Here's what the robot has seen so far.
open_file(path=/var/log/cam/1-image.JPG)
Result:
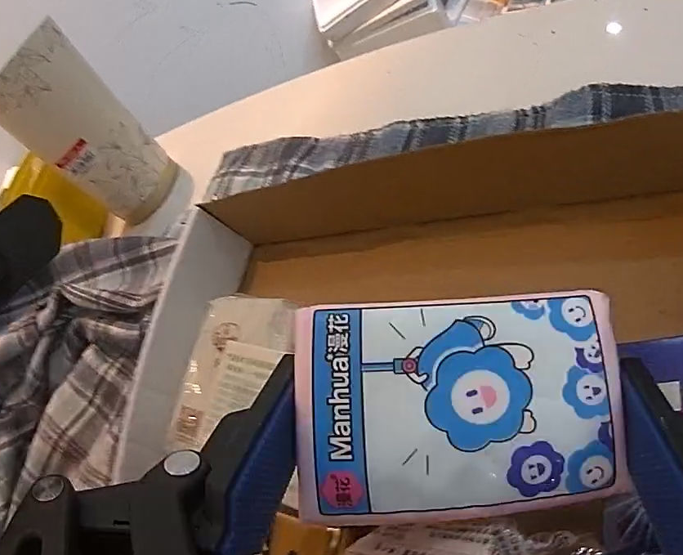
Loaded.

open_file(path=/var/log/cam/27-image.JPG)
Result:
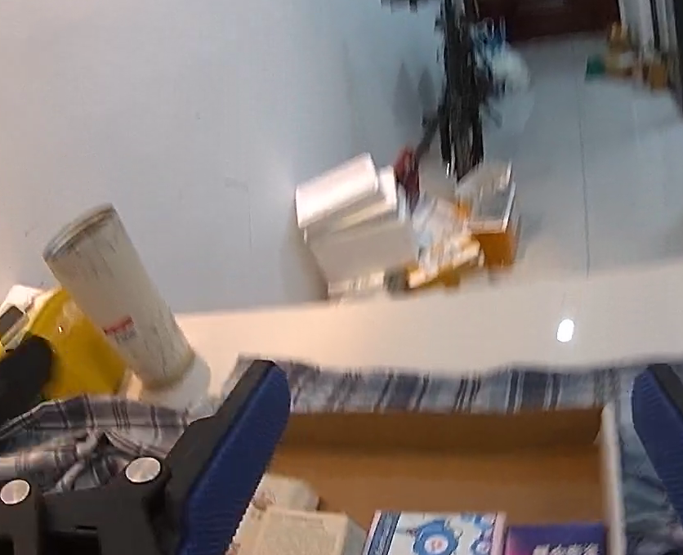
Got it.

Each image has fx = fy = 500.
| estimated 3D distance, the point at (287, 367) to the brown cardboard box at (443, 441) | 173mm |
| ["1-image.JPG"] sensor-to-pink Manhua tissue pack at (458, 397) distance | 100mm |
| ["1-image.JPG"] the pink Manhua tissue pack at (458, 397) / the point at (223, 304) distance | 142mm |
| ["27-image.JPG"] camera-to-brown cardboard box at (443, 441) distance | 293mm |
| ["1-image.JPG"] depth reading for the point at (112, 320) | 295mm |
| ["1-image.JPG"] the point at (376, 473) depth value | 98mm |
